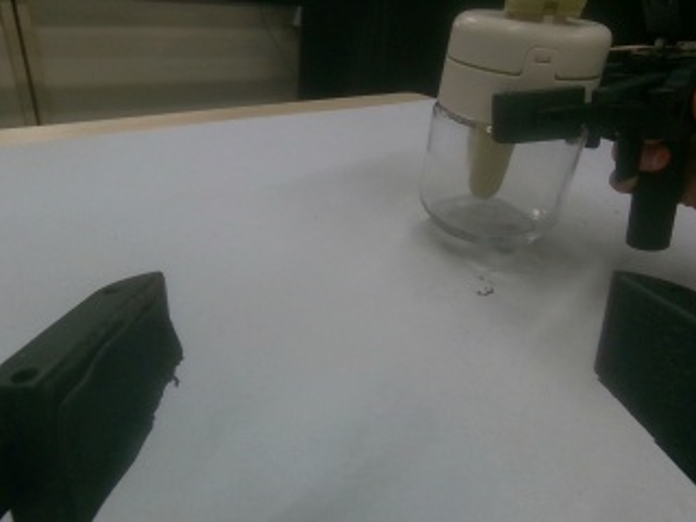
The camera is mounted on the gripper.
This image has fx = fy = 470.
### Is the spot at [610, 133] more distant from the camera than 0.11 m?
yes

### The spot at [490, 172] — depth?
0.25 m

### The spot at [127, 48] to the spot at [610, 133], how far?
1.50 m

